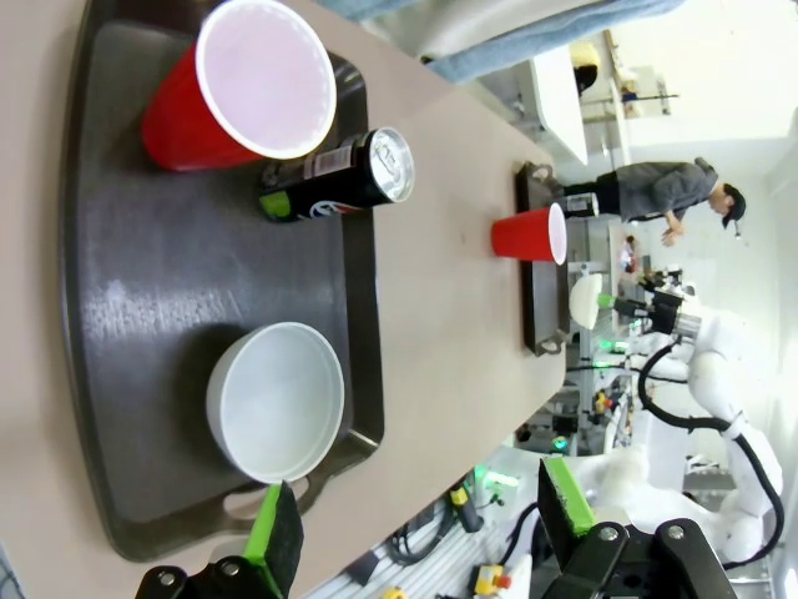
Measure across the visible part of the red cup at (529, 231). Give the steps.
Actual span ≈ 7.8 cm
Opposite edges: (529, 211), (529, 260)
Span in pixels = 260 − 211 = 49 px
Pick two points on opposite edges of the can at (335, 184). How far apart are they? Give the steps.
Actual span ≈ 4.8 cm
Opposite edges: (329, 151), (342, 214)
Span in pixels = √((342 − 329)² + (214 − 151)²) = 64 px
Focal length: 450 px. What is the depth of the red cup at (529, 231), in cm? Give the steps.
Distance = focal length × actual span ÷ span in pixels = 450 × 7.8 ÷ 49 = 71.6 cm
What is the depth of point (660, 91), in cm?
351.8
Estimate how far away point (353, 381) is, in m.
0.440
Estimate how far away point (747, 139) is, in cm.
305.3
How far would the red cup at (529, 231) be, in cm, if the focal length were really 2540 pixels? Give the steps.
Distance = focal length × actual span ÷ span in pixels = 2540 × 7.8 ÷ 49 = 404.3 cm
